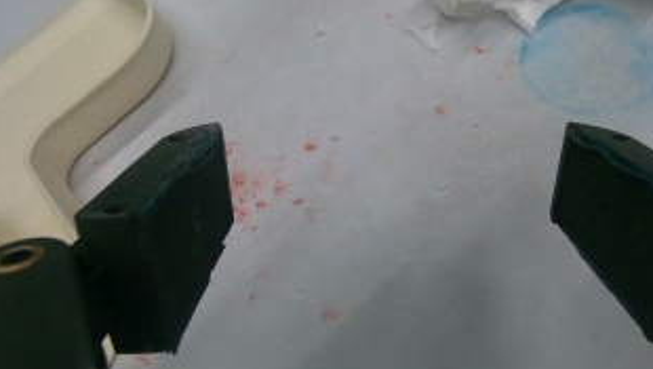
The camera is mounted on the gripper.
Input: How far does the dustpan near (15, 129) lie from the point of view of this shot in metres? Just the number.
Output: 0.209
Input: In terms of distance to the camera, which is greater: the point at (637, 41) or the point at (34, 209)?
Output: point at (34, 209)
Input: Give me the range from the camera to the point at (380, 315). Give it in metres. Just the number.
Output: 0.124
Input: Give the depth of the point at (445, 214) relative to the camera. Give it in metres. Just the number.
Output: 0.132
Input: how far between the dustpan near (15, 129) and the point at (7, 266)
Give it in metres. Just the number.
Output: 0.165
